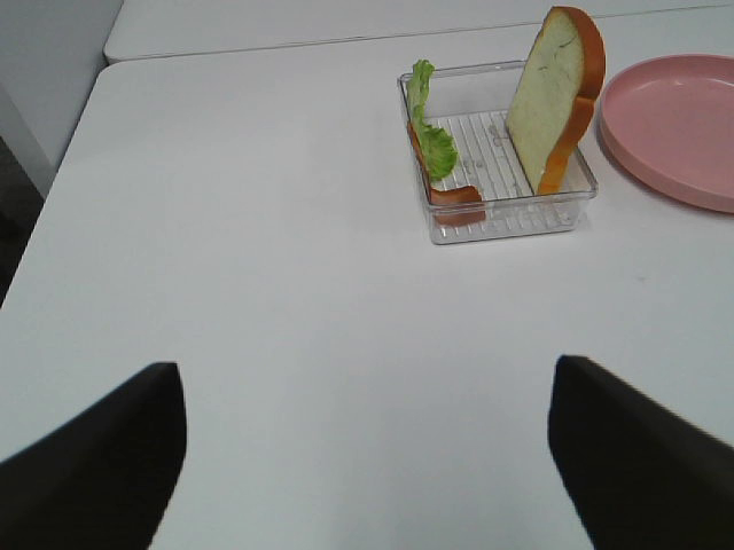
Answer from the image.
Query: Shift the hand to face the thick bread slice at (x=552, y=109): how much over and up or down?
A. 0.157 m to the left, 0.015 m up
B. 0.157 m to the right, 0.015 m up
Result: B. 0.157 m to the right, 0.015 m up
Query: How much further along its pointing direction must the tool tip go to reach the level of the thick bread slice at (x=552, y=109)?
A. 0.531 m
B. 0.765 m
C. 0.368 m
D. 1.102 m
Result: C. 0.368 m
